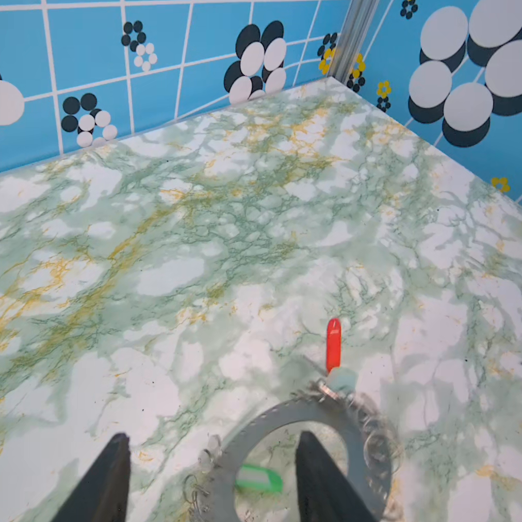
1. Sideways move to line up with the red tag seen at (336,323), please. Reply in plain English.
Estimate: 5.4 in right.
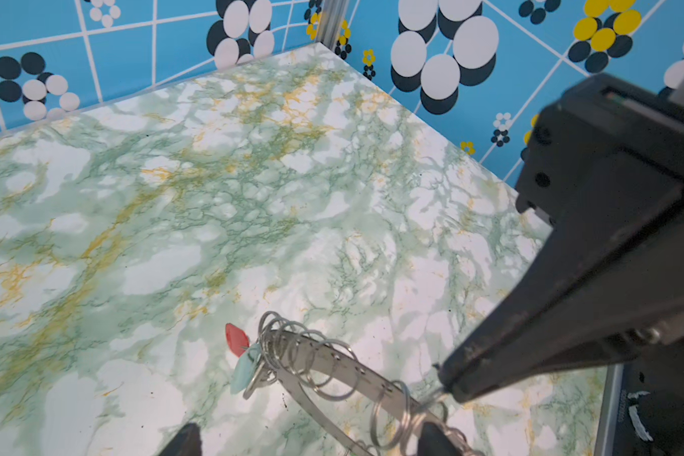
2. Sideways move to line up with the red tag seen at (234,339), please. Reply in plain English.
Estimate: 2.5 in left.
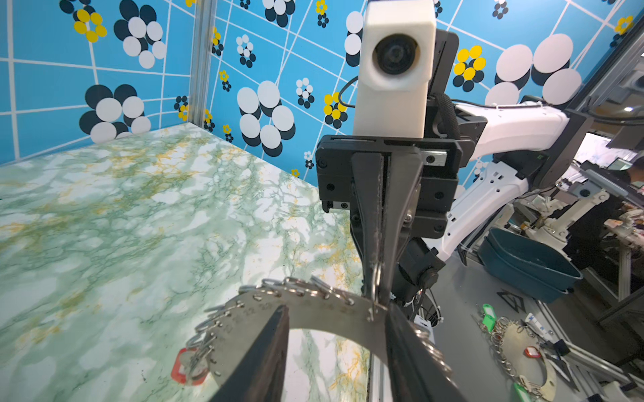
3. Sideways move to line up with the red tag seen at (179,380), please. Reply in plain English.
Estimate: 7.2 in left.
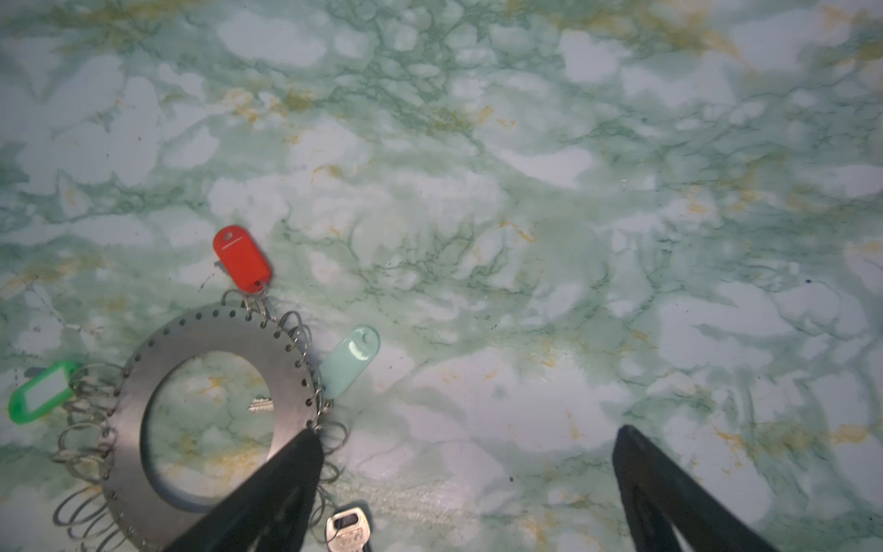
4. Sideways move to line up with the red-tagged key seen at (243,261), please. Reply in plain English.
Estimate: 5.8 in left.
